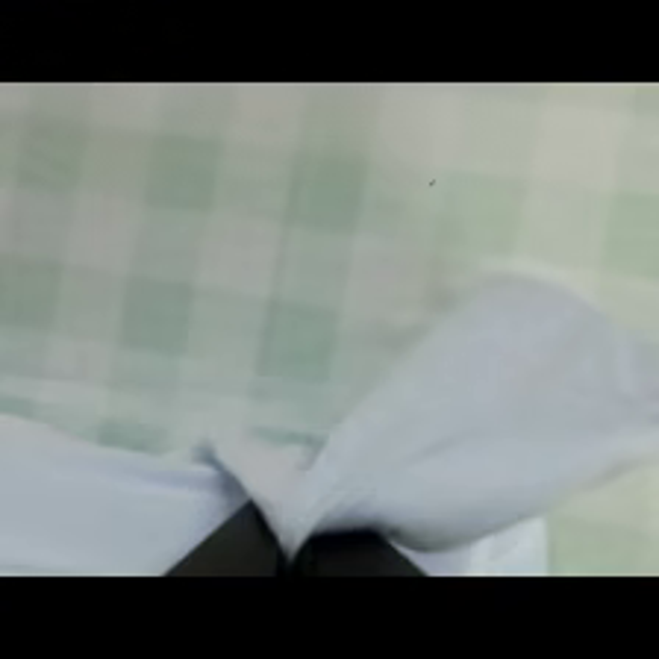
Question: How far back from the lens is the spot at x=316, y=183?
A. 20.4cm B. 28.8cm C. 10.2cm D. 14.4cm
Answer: B. 28.8cm

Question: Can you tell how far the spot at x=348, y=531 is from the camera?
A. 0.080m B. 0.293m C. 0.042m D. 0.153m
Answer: D. 0.153m

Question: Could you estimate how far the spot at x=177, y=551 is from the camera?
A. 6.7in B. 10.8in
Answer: B. 10.8in

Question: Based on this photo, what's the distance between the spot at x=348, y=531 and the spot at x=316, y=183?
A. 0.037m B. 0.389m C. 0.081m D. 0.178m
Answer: D. 0.178m

